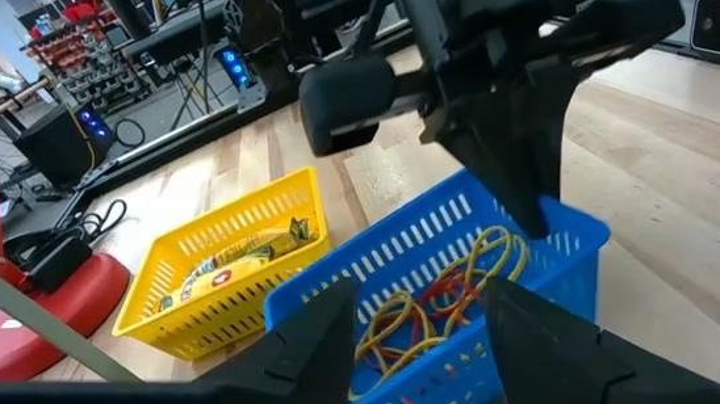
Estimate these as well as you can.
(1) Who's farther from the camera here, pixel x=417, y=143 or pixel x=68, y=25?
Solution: pixel x=68, y=25
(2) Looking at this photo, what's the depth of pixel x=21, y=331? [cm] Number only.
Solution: 39.9
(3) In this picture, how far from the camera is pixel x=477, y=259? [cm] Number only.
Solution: 25.3
